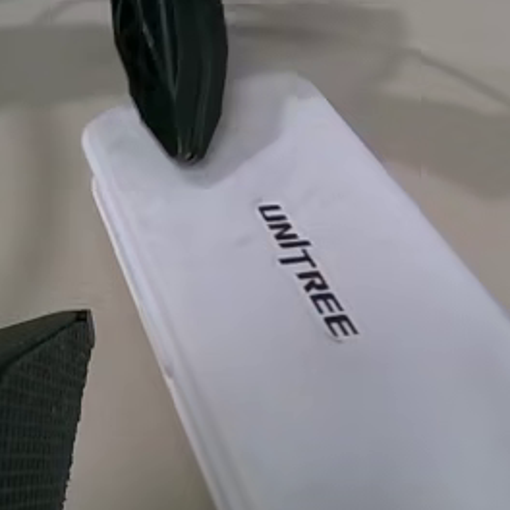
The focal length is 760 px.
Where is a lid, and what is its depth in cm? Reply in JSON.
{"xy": [416, 489], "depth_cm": 16.7}
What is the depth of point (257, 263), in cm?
21.6
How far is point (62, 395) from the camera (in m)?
0.091
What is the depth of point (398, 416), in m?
0.180
